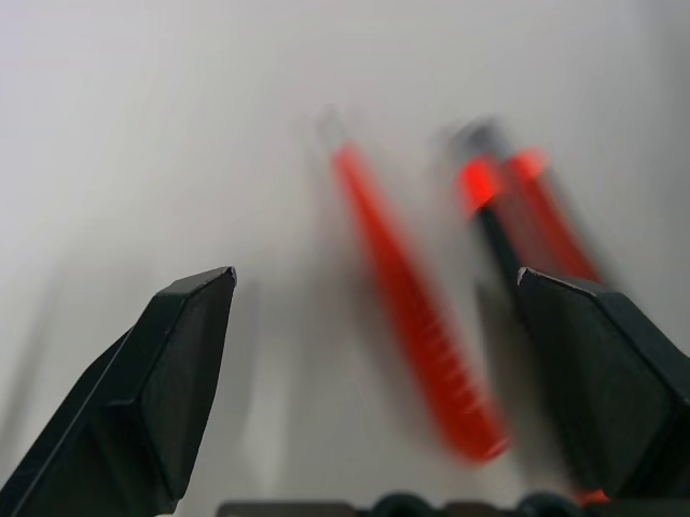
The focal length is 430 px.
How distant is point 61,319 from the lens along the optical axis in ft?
0.355

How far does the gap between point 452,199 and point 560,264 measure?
0.114 ft

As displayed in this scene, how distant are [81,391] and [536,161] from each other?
127mm

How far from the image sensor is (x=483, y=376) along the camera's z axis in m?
0.102

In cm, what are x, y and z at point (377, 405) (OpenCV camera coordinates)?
(0.8, 3.4, 9.9)

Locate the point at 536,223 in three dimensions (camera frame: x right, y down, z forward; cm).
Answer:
(5.3, -1.0, 11.6)

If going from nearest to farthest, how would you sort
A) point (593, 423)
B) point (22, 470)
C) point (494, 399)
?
point (22, 470)
point (593, 423)
point (494, 399)

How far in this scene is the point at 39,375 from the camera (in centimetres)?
10.4

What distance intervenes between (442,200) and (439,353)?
4.6 cm

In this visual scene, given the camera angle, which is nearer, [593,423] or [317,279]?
[593,423]

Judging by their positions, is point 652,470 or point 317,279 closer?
point 652,470

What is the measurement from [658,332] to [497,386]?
0.132ft

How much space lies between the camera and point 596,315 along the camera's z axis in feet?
0.241

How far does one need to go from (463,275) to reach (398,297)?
0.068 feet

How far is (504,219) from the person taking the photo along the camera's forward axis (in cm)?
11.5

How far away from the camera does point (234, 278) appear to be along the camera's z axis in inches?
3.89

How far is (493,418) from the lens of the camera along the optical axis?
9.6cm

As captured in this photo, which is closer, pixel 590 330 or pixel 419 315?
pixel 590 330

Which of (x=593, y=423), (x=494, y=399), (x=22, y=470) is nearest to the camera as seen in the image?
(x=22, y=470)

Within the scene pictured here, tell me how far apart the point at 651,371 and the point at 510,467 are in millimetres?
42

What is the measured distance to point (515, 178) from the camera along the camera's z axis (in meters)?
0.122

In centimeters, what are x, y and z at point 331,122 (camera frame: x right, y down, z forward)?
(-0.3, -4.2, 12.9)

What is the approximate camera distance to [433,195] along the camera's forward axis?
0.125 m
